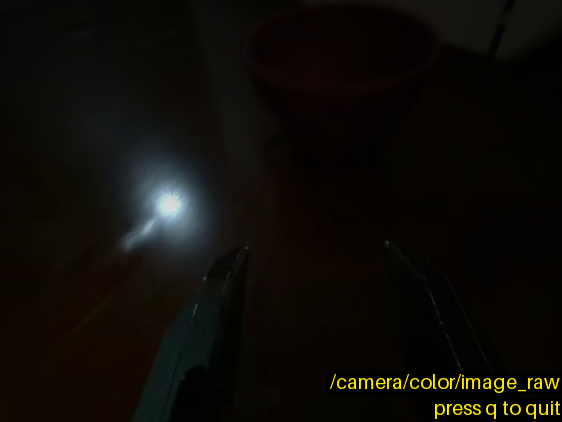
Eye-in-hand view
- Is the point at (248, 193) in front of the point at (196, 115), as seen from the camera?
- Yes.
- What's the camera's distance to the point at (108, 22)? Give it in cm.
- That's 38.0 centimetres.
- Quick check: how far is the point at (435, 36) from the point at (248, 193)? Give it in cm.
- That's roughly 12.0 centimetres.
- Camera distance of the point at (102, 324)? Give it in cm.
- Estimated at 14.3 centimetres.
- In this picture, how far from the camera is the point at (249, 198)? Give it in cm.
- Somewhere near 18.8 centimetres.
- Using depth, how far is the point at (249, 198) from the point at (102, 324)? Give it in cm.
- Straight line: 8.9 centimetres.
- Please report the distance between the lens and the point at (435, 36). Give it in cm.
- 17.1 centimetres, roughly.
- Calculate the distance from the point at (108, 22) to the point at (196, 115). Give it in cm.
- Roughly 23.2 centimetres.
